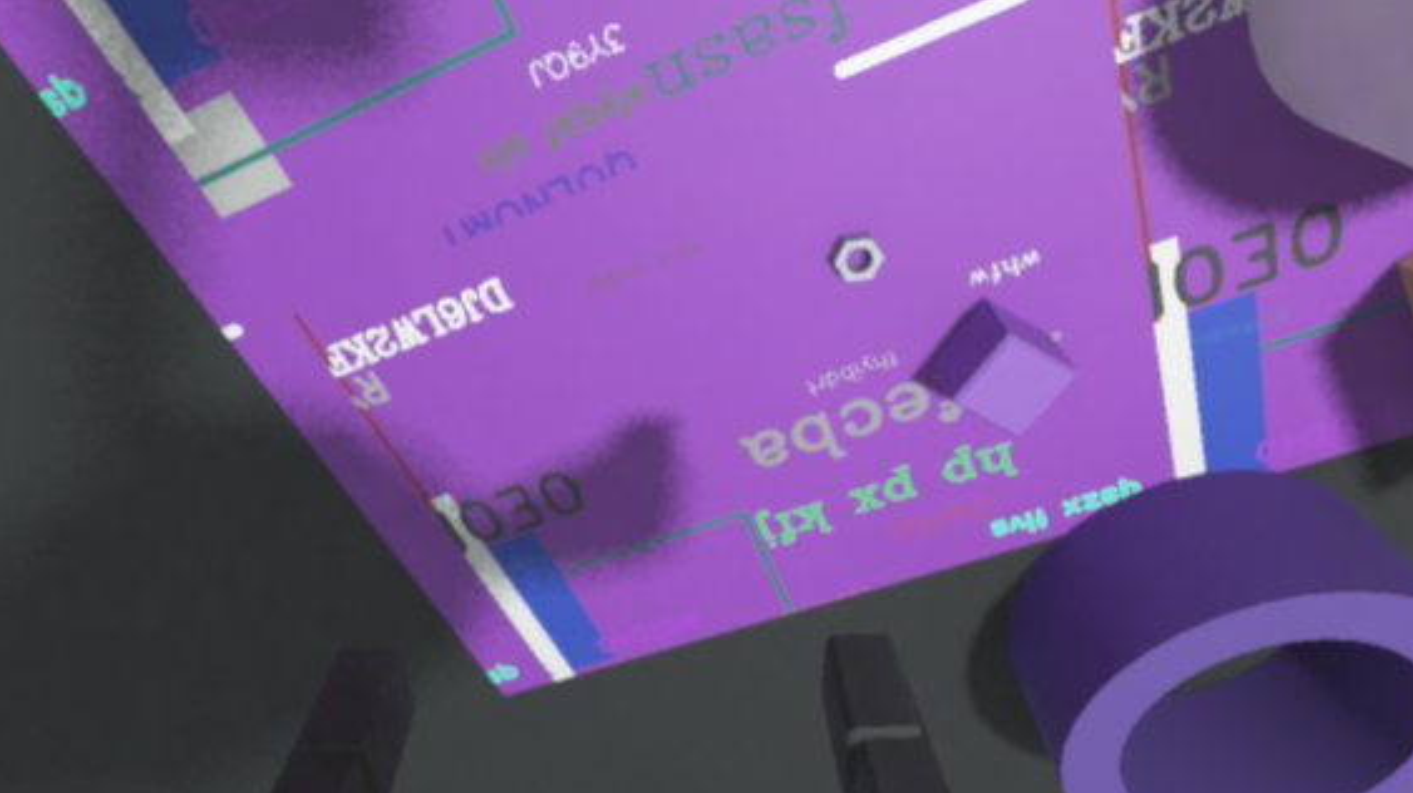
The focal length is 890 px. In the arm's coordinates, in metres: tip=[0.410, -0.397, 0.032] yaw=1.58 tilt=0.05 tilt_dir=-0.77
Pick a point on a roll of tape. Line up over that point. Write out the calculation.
Roll of tape: at (1266, 723)
Spot straight below the gripper: (645, 346)
Error right in the image ≈ 0.184 m
Error up in the image ≈ -0.123 m
Image right, in the arm's axes = (cos(yaw), sin(yaw)) = (cos(1.58), sin(1.58)) = (-0.009, 1.000)
Image up, in the arm's axes = (-sin(yaw), cos(yaw)) = (-1.000, -0.009)
Move = error right × image right + error up × image up = 0.184 × (-0.009, 1.000) + (-0.123) × (-1.000, -0.009) = (0.121, 0.185) m
Goal = tip + move = (0.410, -0.397) + (0.121, 0.185) = (0.531, -0.212) m
Length of the move = √(0.121² + 0.185²) = 0.221 m
Lined up before moving (within 0.02 m)? 0.221 ≥ 0.02, so no
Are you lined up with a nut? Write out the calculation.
Nut: at (867, 264)
Spot straight below the gripper: (645, 346)
Error right in the image ≈ 0.053 m
Error up in the image ≈ 0.022 m
Image right, in the arm's axes = (cos(yaw), sin(yaw)) = (cos(1.58), sin(1.58)) = (-0.009, 1.000)
Image up, in the arm's axes = (-sin(yaw), cos(yaw)) = (-1.000, -0.009)
Move = error right × image right + error up × image up = 0.053 × (-0.009, 1.000) + 0.022 × (-1.000, -0.009) = (-0.022, 0.053) m
Goal = tip + move = (0.410, -0.397) + (-0.022, 0.053) = (0.388, -0.344) m
Length of the move = √((-0.022)² + 0.053²) = 0.057 m
Lined up (within 0.02 m)? 0.057 ≥ 0.02, so no
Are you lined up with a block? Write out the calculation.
Block: at (1002, 370)
Spot straight below the gripper: (645, 346)
Error right in the image ≈ 0.082 m
Error up in the image ≈ 0.003 m
Image right, in the arm's axes = (cos(yaw), sin(yaw)) = (cos(1.58), sin(1.58)) = (-0.009, 1.000)
Image up, in the arm's axes = (-sin(yaw), cos(yaw)) = (-1.000, -0.009)
Move = error right × image right + error up × image up = 0.082 × (-0.009, 1.000) + 0.003 × (-1.000, -0.009) = (-0.004, 0.082) m
Goal = tip + move = (0.410, -0.397) + (-0.004, 0.082) = (0.406, -0.315) m
Length of the move = √((-0.004)² + 0.082²) = 0.082 m
Lined up (within 0.02 m)? 0.082 ≥ 0.02, so no
